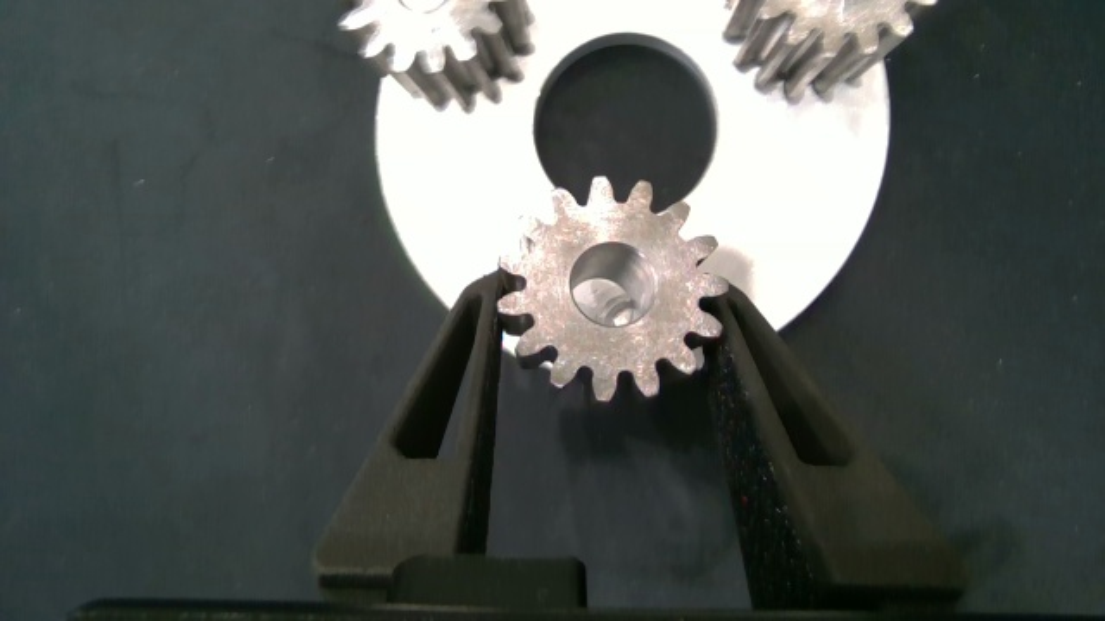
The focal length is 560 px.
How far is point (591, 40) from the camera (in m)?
0.153
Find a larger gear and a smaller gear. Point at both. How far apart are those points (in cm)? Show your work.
Larger gear: pixel (605, 264), depth ~ 11.5 cm
Smaller gear: pixel (442, 43), depth ~ 13.2 cm
Offset across the image ~ 6.5 cm
Depth offset = 13.2 - 11.5 = 1.7 cm
Total distance = sqrt(offset across the image**2 + depth offset**2) = sqrt(6.5**2 + 1.7**2) = 6.7 cm
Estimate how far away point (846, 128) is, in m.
0.150
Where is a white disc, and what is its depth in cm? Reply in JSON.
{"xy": [781, 199], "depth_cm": 15.2}
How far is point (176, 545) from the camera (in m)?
0.174
